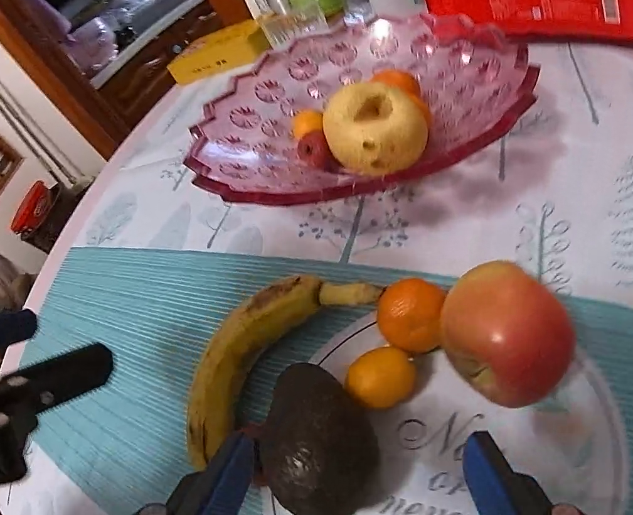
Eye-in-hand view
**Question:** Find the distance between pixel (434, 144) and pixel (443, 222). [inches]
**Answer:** 2.7 in

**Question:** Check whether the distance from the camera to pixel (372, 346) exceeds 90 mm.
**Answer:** yes

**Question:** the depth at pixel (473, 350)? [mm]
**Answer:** 145 mm

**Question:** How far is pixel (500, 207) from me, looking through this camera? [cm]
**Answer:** 24.0 cm

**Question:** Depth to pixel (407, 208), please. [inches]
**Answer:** 10.5 in

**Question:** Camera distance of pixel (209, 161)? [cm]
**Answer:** 28.7 cm

